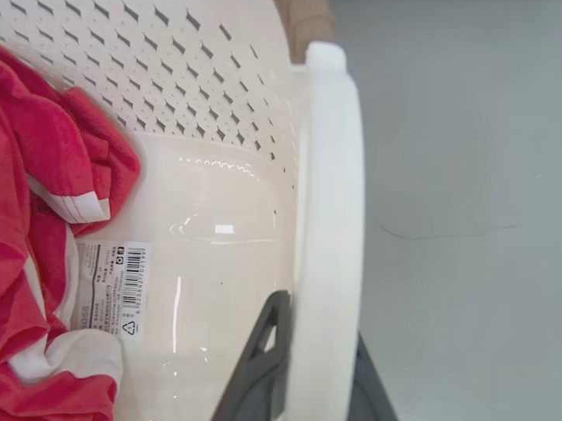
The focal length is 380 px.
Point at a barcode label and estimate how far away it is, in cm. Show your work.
Location: (114, 290)
Edges: (107, 331), (114, 243)
Size in the image = √((114 − 107)² + (331 − 243)²) = 88 px
Actual size ≈ 5.1 cm
Depth = focal length × actual size / size in the image = 380 × 5.1 / 88 = 22.0 cm
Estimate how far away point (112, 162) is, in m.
0.208
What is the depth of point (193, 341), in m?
0.215
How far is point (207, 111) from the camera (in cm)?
19.2
